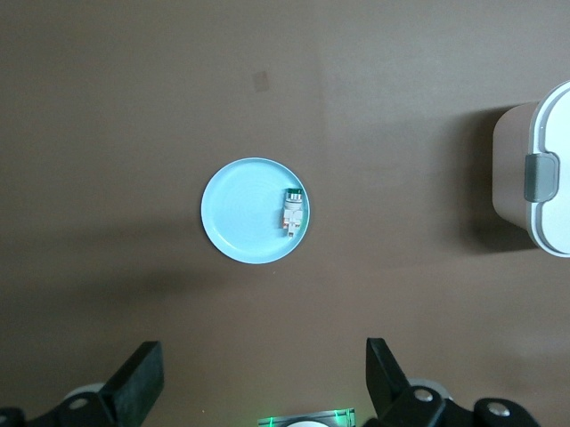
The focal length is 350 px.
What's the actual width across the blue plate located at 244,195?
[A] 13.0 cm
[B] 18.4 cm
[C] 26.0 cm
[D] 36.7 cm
B
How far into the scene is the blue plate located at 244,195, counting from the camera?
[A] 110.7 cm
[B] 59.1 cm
B
